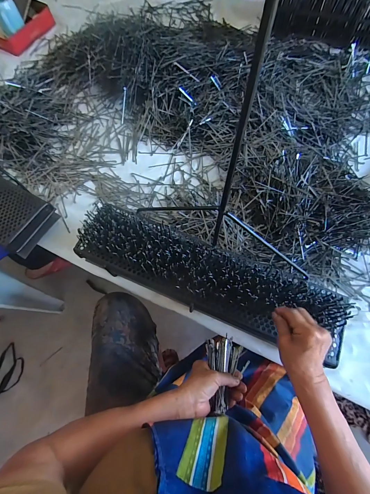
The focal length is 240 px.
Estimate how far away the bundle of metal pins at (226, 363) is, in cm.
44.8
